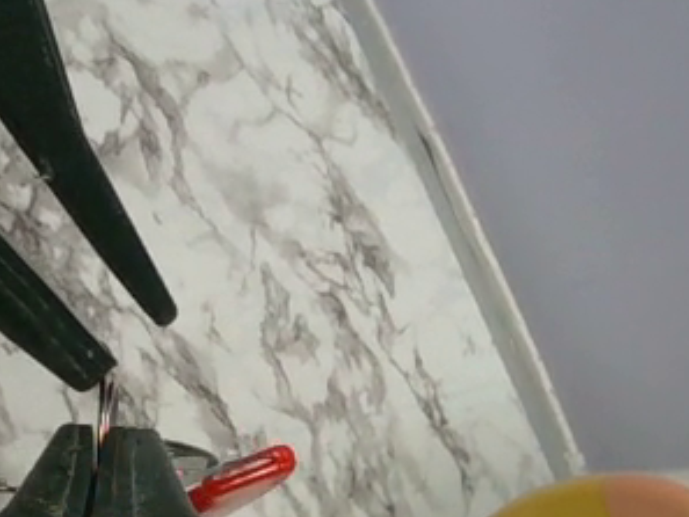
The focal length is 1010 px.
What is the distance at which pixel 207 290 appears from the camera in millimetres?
638

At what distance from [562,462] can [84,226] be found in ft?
2.112

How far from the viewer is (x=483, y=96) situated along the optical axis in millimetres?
781

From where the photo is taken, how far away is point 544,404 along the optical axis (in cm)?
74.9

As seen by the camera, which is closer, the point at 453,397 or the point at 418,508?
the point at 418,508

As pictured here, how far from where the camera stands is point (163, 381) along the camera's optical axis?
0.590 m

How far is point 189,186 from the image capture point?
2.189 feet

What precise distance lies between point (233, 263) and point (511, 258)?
0.227 meters

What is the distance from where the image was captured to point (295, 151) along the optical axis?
0.732m

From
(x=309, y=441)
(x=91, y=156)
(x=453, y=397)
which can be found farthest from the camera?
(x=453, y=397)

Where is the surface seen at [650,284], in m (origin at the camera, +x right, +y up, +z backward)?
(0.190, -0.018, -0.687)

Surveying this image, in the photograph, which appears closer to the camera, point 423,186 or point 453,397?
point 453,397

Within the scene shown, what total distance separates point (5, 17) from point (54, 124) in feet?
0.050

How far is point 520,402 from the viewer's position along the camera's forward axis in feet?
2.412

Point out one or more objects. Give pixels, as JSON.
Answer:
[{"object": "keyring", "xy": [107, 399]}]

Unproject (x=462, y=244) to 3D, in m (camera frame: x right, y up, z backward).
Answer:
(0.084, 0.009, -0.780)

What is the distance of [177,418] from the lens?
584 mm

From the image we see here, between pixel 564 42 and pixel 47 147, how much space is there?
0.632 metres
